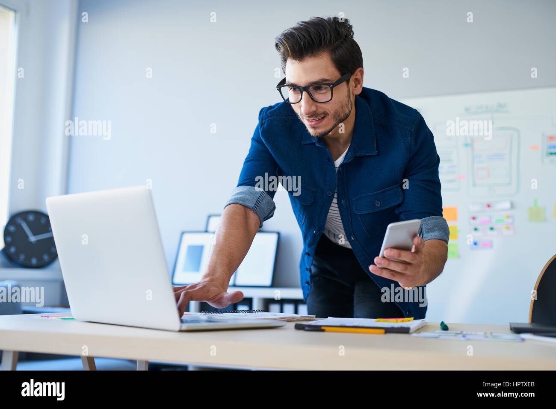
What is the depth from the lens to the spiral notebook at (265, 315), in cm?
120.0
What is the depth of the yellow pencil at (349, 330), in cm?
88.7
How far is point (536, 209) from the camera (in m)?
2.887
